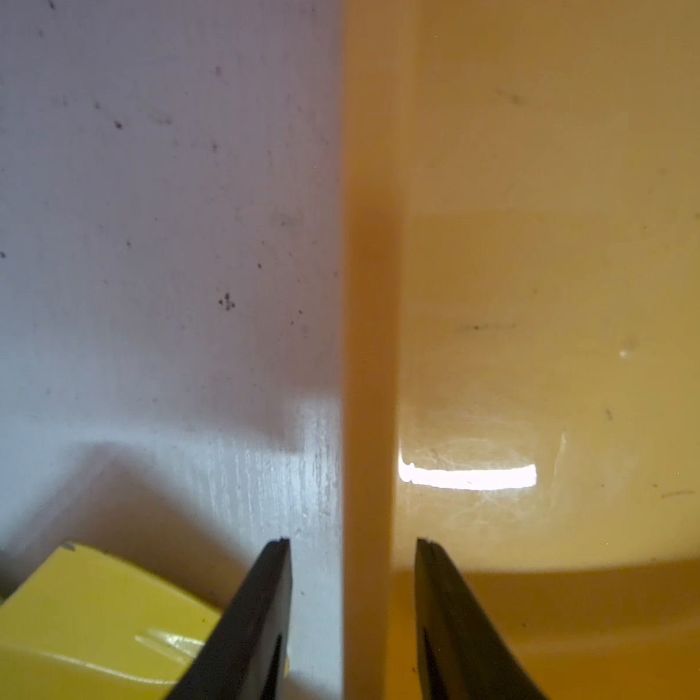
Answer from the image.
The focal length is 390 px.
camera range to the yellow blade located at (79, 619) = 0.114 m
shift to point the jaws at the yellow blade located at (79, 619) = 0.079 m left, then 0.031 m down
